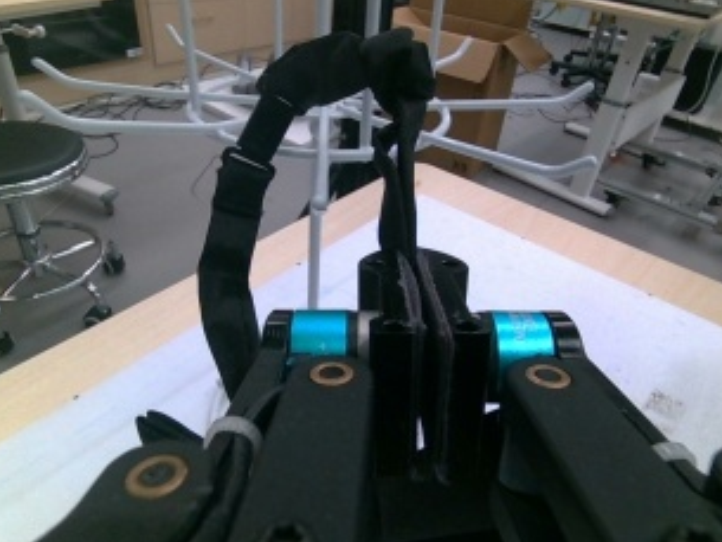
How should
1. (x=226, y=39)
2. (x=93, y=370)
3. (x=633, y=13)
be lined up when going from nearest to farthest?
(x=93, y=370), (x=633, y=13), (x=226, y=39)

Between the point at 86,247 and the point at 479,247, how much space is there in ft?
3.707

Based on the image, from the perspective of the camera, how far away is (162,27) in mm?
2499

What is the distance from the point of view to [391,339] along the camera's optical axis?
0.079 metres

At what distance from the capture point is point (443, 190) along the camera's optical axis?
0.631 metres

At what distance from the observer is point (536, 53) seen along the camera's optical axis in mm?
1840

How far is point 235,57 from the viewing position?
2.862m

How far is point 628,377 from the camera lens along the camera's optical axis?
0.384 metres

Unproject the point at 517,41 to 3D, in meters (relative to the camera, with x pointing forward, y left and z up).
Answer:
(1.790, -0.546, 0.803)

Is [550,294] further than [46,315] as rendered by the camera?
No

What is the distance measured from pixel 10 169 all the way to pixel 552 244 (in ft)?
3.236

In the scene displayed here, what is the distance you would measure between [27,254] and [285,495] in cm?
137.5

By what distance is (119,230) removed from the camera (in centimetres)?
157.1

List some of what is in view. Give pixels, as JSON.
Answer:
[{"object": "strap", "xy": [245, 218]}, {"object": "white wire rack", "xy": [320, 188]}]

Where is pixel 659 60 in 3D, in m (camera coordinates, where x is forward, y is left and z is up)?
(2.427, -1.416, 1.001)

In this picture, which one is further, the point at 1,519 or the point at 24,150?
the point at 24,150

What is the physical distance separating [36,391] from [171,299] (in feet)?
0.396

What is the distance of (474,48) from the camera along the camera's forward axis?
68.13 inches
